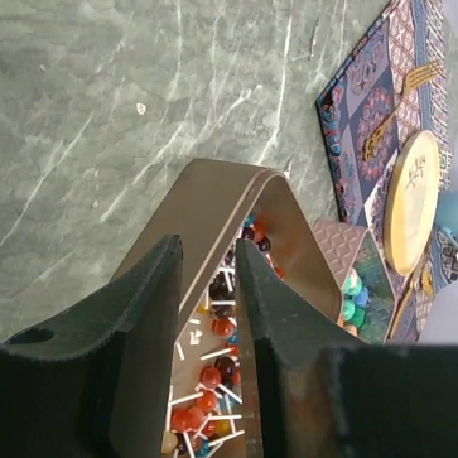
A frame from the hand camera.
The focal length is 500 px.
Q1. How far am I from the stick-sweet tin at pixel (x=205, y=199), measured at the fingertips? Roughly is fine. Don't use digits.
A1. fourteen centimetres

